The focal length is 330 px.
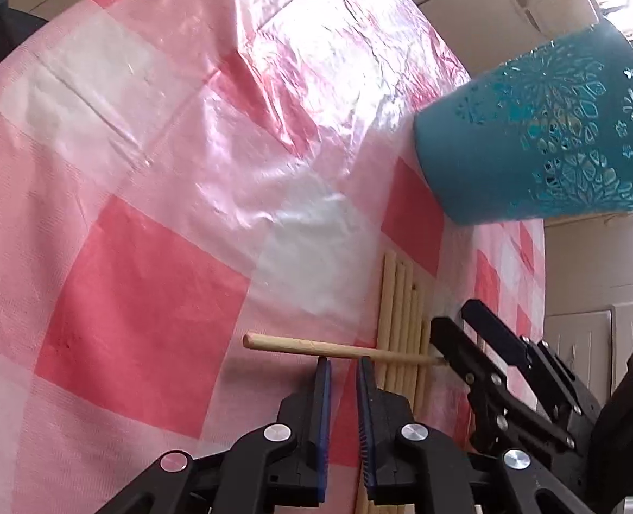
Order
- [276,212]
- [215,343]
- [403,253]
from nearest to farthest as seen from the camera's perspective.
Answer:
[215,343] < [276,212] < [403,253]

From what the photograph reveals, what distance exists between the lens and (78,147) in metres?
0.079

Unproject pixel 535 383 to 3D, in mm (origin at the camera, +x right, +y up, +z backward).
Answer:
(145, -82, -175)

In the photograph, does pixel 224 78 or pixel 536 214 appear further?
pixel 536 214

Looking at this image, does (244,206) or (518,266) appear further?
(518,266)

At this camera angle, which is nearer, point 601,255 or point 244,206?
point 244,206

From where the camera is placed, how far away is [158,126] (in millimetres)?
98

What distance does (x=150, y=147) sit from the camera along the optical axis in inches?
3.77

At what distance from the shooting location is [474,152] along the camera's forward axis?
17.9 cm

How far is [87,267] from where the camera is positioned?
0.255 ft

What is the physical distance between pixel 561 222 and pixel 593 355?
47.5cm

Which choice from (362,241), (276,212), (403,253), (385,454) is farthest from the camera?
(403,253)

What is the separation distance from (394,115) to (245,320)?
0.528 ft

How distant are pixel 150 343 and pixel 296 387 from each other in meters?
0.056

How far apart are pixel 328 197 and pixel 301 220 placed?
0.066ft

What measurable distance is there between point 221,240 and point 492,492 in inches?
4.23

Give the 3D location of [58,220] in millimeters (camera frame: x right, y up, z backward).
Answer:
(-73, 12, -73)

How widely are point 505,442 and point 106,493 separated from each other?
151mm

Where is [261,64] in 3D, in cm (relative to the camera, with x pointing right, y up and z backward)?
(-2.6, 8.7, -13.2)

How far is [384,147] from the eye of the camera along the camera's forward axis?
0.600ft

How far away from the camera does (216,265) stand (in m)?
0.106

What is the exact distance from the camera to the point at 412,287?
0.178 meters

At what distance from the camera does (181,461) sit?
2.41 inches
